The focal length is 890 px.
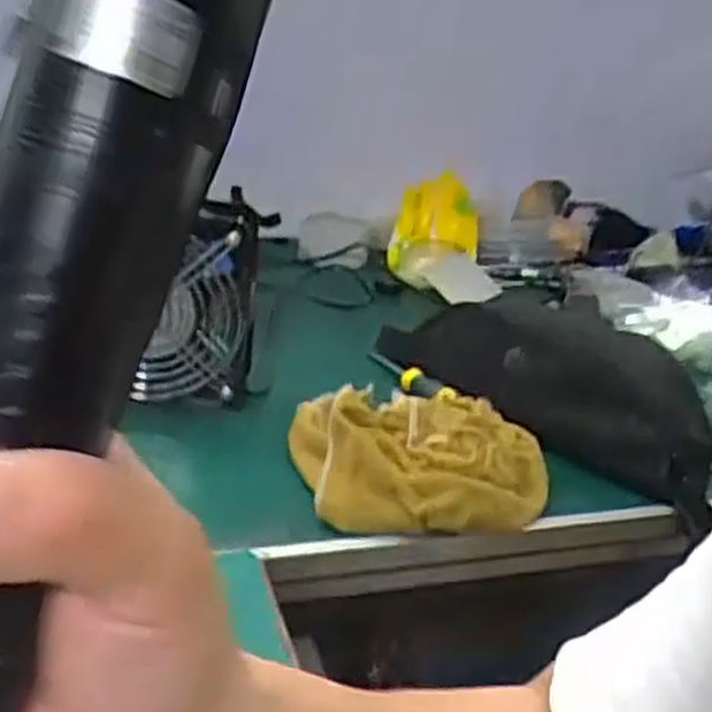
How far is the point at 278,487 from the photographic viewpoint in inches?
26.04

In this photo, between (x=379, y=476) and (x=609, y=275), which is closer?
(x=379, y=476)

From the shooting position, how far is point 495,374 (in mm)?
685

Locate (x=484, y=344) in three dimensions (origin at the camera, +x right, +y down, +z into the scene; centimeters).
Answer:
(10.1, -0.9, 69.7)

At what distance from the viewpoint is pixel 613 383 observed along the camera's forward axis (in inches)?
28.23

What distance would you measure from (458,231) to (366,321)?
0.609 feet

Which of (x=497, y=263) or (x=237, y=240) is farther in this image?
(x=497, y=263)

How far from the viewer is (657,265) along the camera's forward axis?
1011 millimetres

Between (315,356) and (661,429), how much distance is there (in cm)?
29.9

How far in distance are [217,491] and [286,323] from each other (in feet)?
0.765

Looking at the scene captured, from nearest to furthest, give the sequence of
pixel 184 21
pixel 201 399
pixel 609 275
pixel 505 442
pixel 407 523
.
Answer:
pixel 184 21 < pixel 407 523 < pixel 505 442 < pixel 201 399 < pixel 609 275

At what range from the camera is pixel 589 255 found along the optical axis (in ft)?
3.671

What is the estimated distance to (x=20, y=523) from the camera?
14.2cm

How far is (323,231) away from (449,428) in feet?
1.739

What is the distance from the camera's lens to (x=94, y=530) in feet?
0.476

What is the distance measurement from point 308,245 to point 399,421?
0.538 m

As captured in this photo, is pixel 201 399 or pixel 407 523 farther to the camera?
pixel 201 399

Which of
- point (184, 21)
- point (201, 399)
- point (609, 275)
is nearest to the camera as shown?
point (184, 21)

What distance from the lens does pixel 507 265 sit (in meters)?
1.037

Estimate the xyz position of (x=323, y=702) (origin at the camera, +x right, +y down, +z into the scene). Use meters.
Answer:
(-0.008, 0.087, 0.222)

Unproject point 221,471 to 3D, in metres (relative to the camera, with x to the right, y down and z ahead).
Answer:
(-0.098, 0.084, 0.653)

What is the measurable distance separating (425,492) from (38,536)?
0.431m

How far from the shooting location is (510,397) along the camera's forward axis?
0.680m
